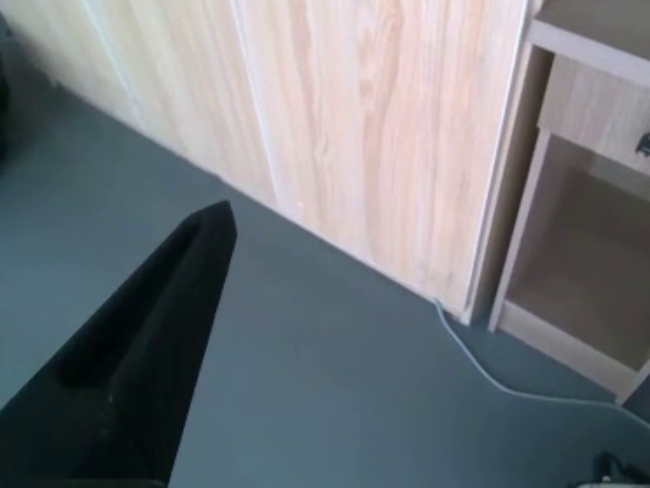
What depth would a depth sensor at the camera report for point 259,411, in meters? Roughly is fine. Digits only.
1.11
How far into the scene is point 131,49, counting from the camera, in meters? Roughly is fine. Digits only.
1.18
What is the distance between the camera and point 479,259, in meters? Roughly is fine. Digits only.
0.93
